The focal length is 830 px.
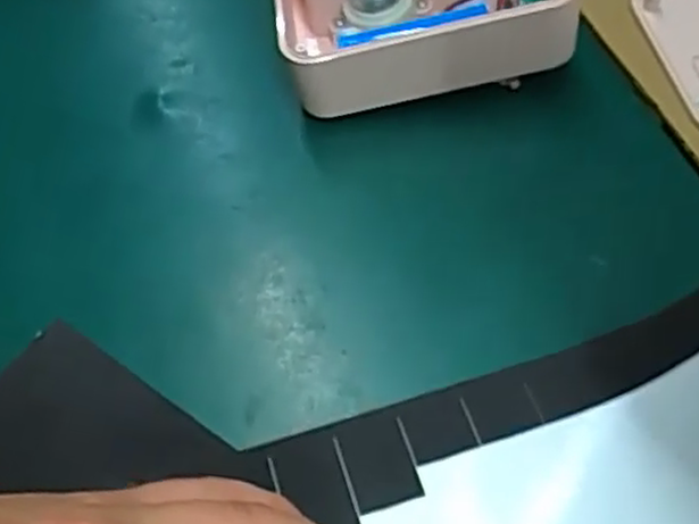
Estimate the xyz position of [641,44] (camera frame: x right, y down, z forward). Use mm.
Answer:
(135, -100, 384)

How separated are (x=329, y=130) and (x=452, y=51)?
6.9 centimetres

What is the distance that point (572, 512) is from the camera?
289mm

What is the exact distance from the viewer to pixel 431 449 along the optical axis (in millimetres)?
299

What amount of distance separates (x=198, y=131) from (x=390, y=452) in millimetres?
186

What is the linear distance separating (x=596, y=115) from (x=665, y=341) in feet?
0.389

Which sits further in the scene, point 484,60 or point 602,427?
point 484,60

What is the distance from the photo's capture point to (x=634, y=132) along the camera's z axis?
374 millimetres

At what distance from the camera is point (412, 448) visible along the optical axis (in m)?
0.299

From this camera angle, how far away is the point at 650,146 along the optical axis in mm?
371

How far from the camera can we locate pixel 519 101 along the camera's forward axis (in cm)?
37.7

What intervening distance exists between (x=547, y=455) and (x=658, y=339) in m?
0.059

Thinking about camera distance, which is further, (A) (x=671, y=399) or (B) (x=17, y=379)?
(B) (x=17, y=379)

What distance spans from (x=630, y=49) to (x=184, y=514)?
282 millimetres

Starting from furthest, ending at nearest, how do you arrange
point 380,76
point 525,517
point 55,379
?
point 380,76
point 55,379
point 525,517

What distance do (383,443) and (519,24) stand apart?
0.174 m

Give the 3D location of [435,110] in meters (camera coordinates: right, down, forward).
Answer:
(0.039, -0.068, 0.375)

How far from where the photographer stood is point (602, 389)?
303 mm

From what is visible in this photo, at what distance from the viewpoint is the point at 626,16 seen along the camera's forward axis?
15.34 inches

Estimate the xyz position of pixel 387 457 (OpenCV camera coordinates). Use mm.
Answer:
(13, 69, 298)

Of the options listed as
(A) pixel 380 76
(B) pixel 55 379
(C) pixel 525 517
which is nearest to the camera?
(C) pixel 525 517

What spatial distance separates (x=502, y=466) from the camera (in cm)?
29.7

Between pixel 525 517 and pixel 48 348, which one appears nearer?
pixel 525 517
